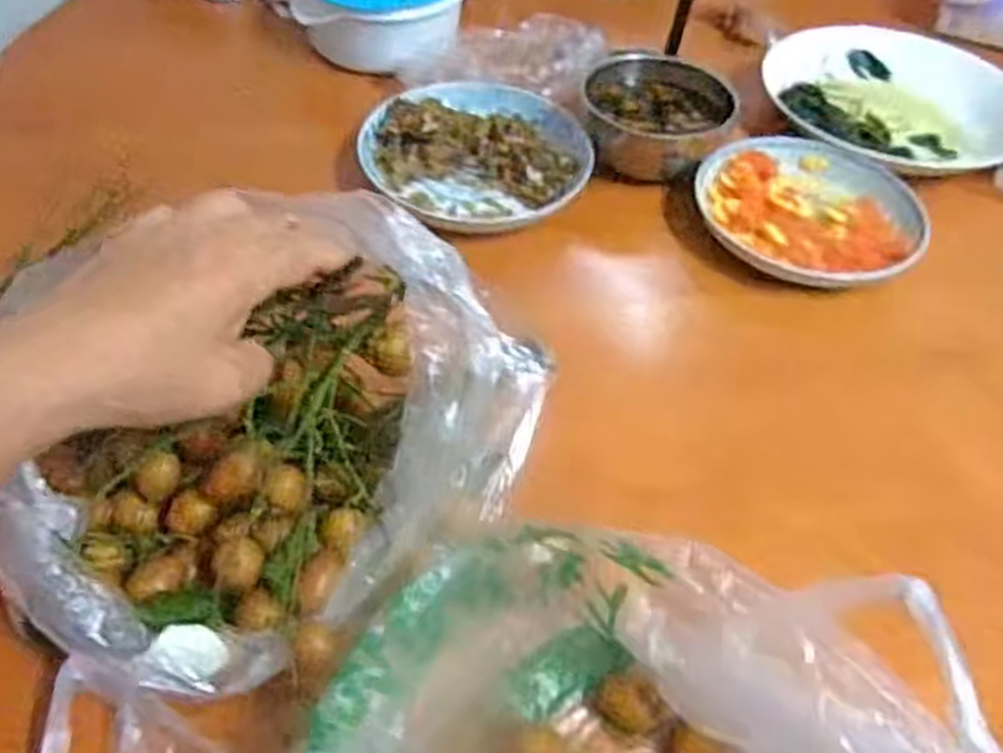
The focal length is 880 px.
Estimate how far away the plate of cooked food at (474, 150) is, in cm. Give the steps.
Endpoints: (355, 158), (594, 158)
True span: about 18.6 cm
Span in the image = 594 - 355 = 239 px
Distance from the camera = focal length * true span / span in the image = 880 * 18.6 / 239 = 68.5 cm
